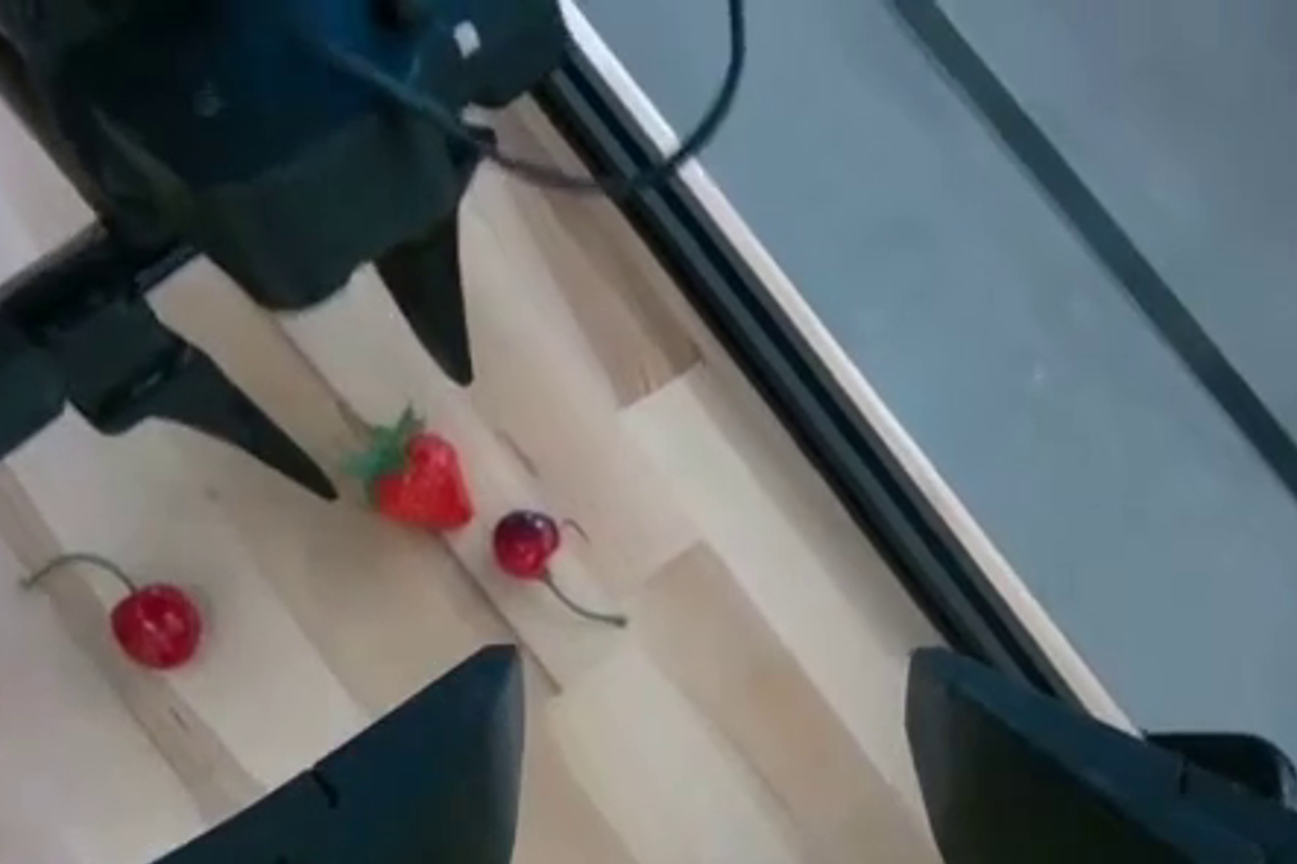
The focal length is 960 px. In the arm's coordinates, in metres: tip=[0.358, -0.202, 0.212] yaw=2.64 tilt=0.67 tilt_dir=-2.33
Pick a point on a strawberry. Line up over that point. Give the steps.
Strawberry: at (411, 478)
Where the gripper would land: (549, 766)
Gap right in the image: about -0.049 m
Gap up in the image: about 0.086 m
Image right, in the arm's axes = (cos(yaw), sin(yaw)) = (cos(2.64), sin(2.64)) = (-0.877, 0.481)
Image up, in the arm's axes = (-sin(yaw), cos(yaw)) = (-0.481, -0.877)
Move = gap right * image right + gap up * image up = -0.049 * (-0.877, 0.481) + 0.086 * (-0.481, -0.877) = (0.002, -0.099) m
Target = tip + move = (0.358, -0.202) + (0.002, -0.099) = (0.360, -0.301) m
Distance to move = sqrt(0.002^2 + (-0.099)^2) = 0.099 m
Lined up before the move (within 0.02 m)? 0.099 >= 0.02, so no
